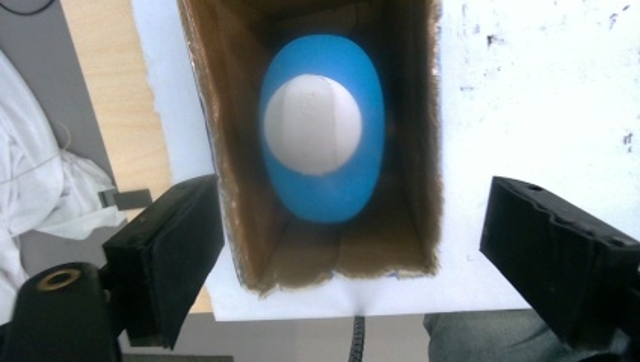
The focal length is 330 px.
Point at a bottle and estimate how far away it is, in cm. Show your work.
Pixel: (325, 193)
Edge pixels: (322, 33), (322, 222)
Span in the image = 222 - 33 = 189 px
Actual span ~ 8.1 cm
Depth = focal length * actual span / span in the image = 330 * 8.1 / 189 = 14.1 cm
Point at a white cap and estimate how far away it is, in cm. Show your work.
Pixel: (316, 125)
Edge pixels: (270, 103), (356, 147)
Span in the image = sqrt((356 - 270)**2 + (147 - 103)**2) = 97 px
Actual span ~ 3.2 cm
Depth = focal length * actual span / span in the image = 330 * 3.2 / 97 = 10.9 cm
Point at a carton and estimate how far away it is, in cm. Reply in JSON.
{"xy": [249, 187], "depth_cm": 17.4}
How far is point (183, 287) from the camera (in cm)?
7.8
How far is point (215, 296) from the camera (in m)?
0.360
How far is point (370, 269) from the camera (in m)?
0.154
